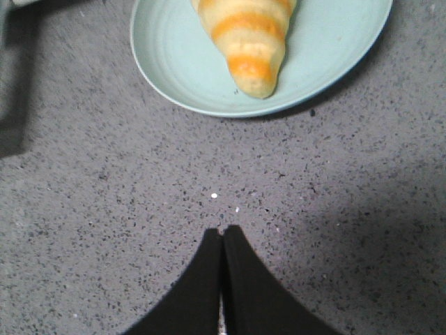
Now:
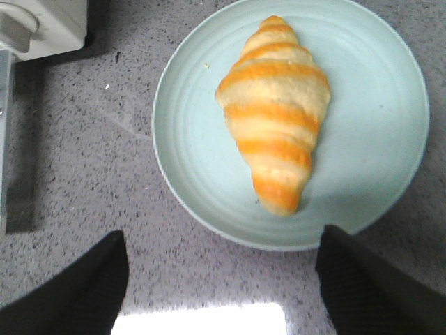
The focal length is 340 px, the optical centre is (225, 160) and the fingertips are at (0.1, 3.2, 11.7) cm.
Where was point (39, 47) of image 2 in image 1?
out of view
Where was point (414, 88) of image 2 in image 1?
out of view
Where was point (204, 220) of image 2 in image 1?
[187, 105]
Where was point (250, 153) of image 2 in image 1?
[222, 34]
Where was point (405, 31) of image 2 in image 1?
out of view
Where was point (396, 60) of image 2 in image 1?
out of view
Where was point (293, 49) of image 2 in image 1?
out of view
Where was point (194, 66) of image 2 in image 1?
out of view
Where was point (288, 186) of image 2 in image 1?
[261, 58]
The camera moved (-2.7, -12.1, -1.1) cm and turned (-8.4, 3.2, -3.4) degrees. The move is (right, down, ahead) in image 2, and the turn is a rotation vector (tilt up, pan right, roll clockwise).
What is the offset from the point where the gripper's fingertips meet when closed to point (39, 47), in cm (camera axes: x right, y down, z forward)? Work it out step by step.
Match in image 1: out of view, so can't triangulate
Depth by eye: about 29.3 cm
Right of the camera: about -15.8 cm
Down from the camera: about -9.6 cm
From the fingertips = (right, down, depth) - fingertips = (-15.8, -9.6, 29.3) - (0.1, 3.2, 11.7) = (-15.9, -12.8, 17.6) cm
If I closed now, would that point be between the fingertips? no
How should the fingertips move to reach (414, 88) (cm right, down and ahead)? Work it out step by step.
Match in image 1: out of view, so can't triangulate
Depth by eye: about 24.0 cm
Right of the camera: about 13.1 cm
Down from the camera: about -4.9 cm
From the fingertips = (right, down, depth) - fingertips = (13.1, -4.9, 24.0) - (0.1, 3.2, 11.7) = (13.0, -8.1, 12.3) cm
If I closed now, would that point be between the fingertips? no
